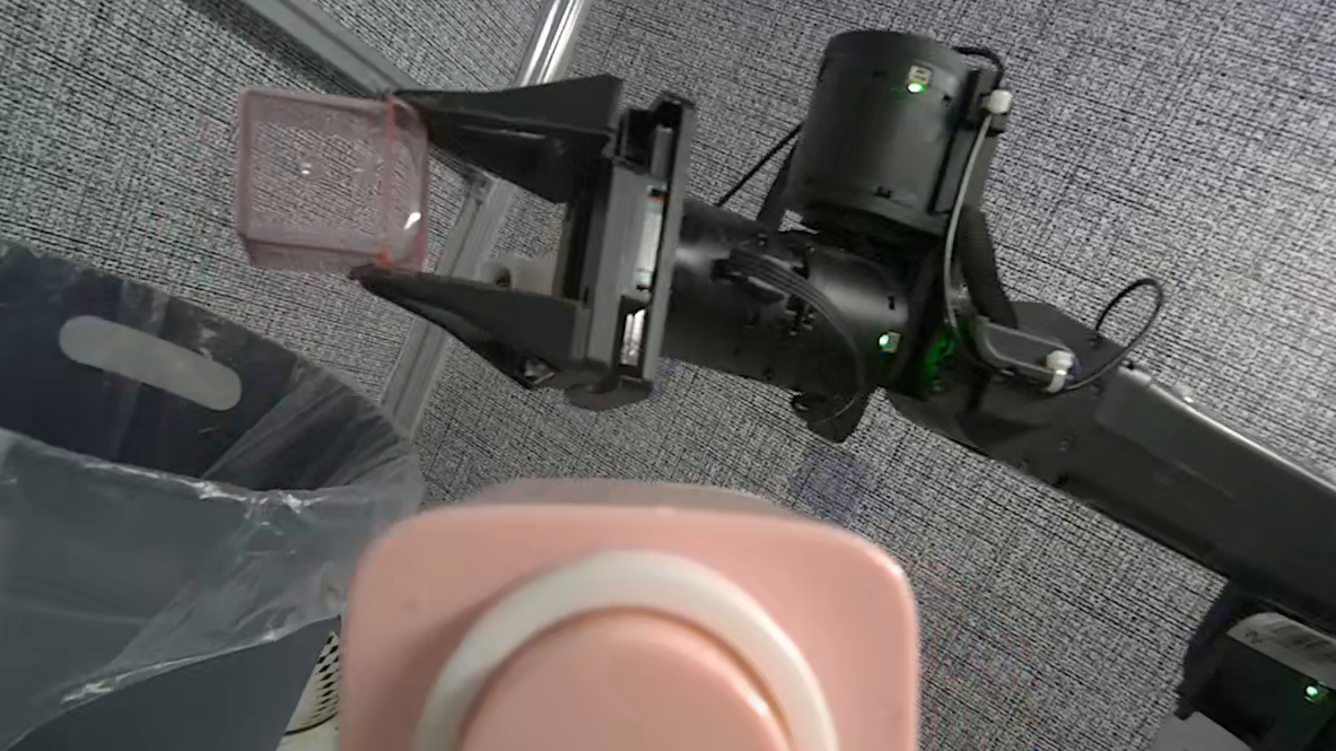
Would a ruler show the tray as wider than 0.9 inches? Write 1 for yes and 0 for no.

1

Estimate the camera's range to the tray. In inches, please. Round it. Say it as you would aloud.

nine inches

